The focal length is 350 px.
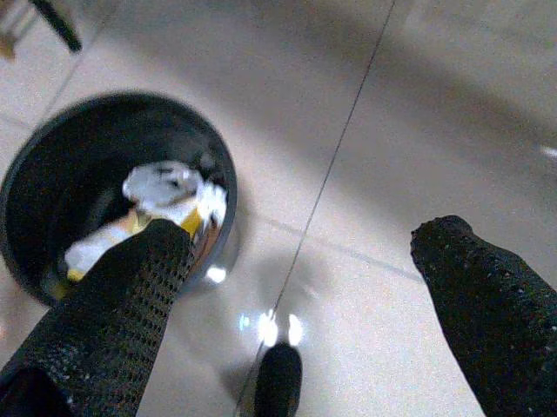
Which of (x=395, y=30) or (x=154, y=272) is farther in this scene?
(x=395, y=30)

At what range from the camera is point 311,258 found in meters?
0.610

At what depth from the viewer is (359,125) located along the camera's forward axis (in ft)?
2.216

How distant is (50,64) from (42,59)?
0.023m

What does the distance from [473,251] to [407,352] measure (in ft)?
1.854

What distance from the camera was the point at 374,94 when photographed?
695mm

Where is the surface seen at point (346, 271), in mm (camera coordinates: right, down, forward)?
(118, 114, 603)

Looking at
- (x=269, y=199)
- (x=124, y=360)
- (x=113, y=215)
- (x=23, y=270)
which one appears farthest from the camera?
(x=269, y=199)

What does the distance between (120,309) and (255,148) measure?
0.613 metres

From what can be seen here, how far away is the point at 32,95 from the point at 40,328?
81.4 cm

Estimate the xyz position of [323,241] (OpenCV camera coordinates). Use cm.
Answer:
(8.0, 6.3, 61.8)

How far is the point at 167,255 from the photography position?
0.278ft

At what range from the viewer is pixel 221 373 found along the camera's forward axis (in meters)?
0.559

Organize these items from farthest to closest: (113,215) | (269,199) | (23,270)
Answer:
(269,199)
(113,215)
(23,270)

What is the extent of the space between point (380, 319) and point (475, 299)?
550 mm

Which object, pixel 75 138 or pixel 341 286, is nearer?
pixel 75 138

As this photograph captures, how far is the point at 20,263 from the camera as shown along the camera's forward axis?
356 mm

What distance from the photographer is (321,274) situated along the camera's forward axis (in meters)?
0.602

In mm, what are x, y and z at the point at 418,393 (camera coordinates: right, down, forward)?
(220, 297, 549)

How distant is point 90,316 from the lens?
6.0 cm

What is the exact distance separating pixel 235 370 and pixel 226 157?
0.366m

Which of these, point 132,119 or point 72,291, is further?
point 132,119

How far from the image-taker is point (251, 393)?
0.550 metres
